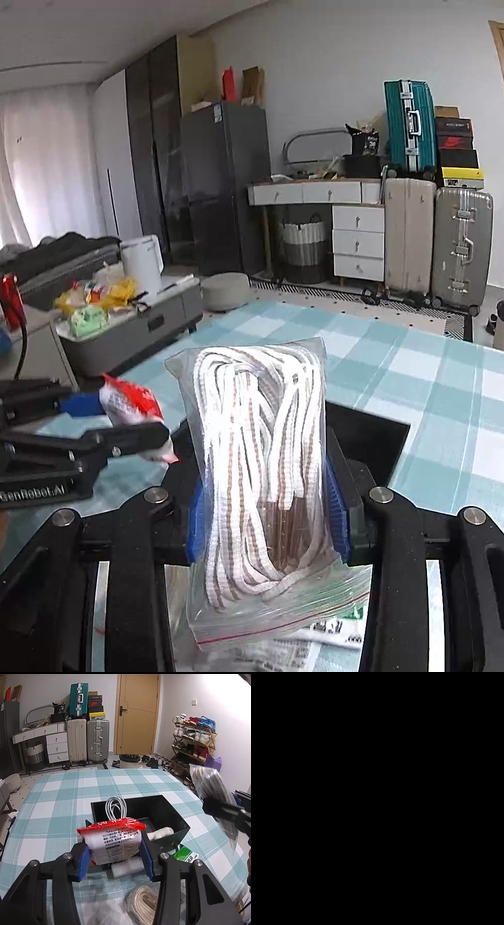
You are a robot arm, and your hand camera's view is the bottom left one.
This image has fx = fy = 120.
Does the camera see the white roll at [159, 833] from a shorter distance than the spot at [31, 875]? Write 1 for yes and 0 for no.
0
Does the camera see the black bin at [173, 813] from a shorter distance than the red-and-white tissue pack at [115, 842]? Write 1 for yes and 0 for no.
0
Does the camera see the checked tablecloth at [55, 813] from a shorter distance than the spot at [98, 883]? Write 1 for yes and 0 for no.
0
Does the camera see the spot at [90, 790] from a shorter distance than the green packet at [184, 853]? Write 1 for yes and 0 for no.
0
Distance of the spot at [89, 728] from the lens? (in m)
approx. 1.481 metres
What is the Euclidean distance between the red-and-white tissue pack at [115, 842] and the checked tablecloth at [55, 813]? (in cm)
approx. 27.5 centimetres
